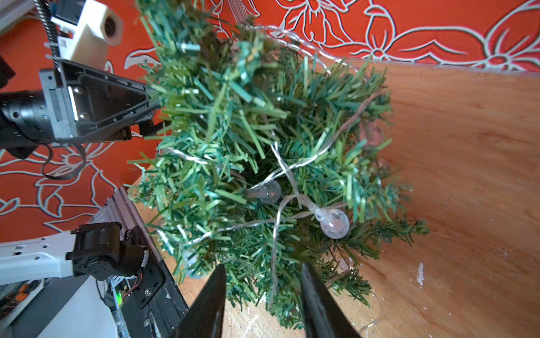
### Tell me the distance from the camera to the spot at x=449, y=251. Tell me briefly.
The camera is 27.4 centimeters from the spot at x=449, y=251.

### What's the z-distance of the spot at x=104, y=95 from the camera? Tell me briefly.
Looks like 18.3 centimeters.

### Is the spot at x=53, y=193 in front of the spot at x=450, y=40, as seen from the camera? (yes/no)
no

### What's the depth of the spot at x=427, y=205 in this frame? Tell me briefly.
Estimated at 31.2 centimeters.

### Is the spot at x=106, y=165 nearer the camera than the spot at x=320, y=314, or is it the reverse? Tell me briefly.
The nearer one is the spot at x=320, y=314.

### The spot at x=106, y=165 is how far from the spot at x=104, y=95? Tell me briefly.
56.9 centimeters

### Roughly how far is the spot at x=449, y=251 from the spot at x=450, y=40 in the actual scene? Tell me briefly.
Looks like 42.6 centimeters.

